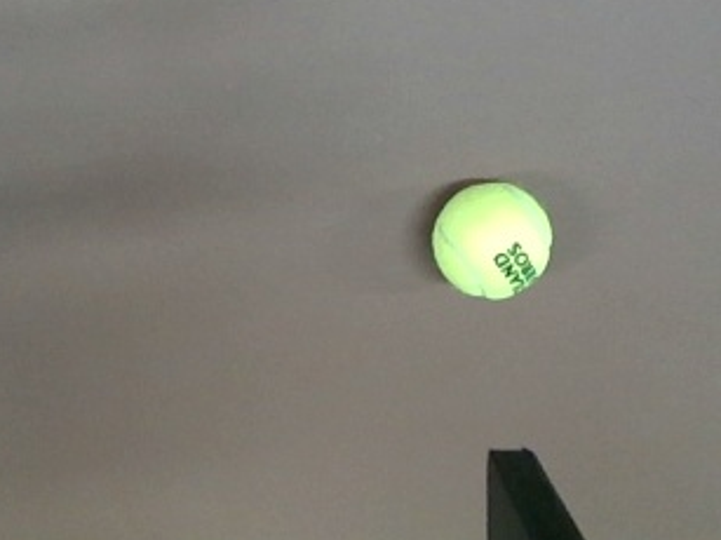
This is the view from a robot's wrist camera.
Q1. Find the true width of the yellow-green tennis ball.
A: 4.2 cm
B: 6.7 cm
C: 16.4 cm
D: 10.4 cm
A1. B: 6.7 cm

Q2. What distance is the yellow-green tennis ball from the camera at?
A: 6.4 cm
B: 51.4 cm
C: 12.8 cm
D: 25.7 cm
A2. B: 51.4 cm

